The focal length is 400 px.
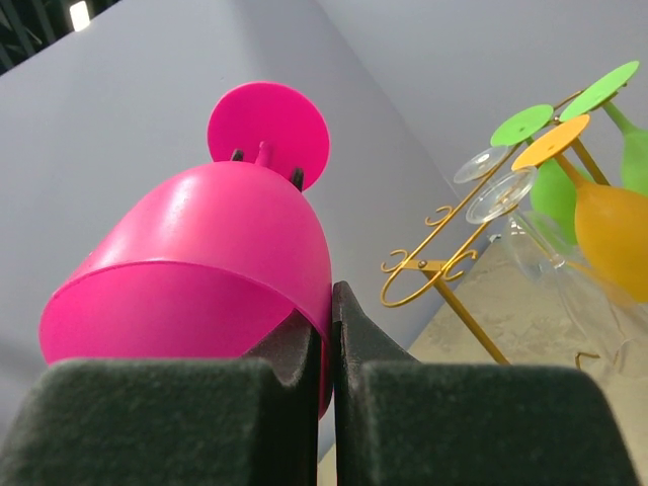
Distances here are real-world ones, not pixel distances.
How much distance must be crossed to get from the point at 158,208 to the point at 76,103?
2.503 ft

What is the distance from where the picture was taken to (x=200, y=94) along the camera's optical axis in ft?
2.60

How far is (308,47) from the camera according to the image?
2.882ft

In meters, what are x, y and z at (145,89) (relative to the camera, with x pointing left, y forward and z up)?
(0.355, 0.755, 0.304)

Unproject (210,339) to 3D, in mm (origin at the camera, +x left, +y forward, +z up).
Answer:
(46, 152, -35)

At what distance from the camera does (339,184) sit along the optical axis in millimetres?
894

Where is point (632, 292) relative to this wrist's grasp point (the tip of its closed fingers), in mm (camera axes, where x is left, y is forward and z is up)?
(-273, 204, -23)

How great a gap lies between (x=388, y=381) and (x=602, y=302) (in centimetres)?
39.2

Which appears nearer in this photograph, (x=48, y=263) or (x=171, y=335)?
(x=171, y=335)

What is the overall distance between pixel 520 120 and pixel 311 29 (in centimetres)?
59.0

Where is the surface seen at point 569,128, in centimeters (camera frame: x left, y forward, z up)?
(-21.4, 35.2, 10.8)

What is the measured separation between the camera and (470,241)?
1.123 feet

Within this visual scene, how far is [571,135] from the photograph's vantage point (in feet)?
1.09

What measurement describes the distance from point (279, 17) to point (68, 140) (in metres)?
0.50

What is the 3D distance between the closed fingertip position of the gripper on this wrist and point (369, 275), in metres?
0.77

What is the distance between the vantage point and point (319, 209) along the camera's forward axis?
87.3 cm

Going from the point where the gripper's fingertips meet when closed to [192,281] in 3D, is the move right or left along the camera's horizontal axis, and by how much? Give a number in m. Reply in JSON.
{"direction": "left", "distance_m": 0.052}

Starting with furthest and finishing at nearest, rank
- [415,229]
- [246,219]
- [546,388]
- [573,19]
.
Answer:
[415,229] → [573,19] → [246,219] → [546,388]

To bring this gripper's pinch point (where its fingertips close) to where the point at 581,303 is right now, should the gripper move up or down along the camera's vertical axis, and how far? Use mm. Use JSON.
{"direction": "down", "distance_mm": 33}

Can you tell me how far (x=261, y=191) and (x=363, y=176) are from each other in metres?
0.81

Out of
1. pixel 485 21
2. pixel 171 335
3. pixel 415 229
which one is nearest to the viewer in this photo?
pixel 171 335

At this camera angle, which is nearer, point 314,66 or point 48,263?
point 48,263

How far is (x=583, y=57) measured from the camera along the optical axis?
60.3 centimetres

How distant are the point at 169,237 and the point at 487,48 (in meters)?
0.76

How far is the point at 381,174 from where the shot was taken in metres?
0.94

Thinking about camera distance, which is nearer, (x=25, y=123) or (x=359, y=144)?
(x=25, y=123)

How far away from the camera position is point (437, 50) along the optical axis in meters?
0.77
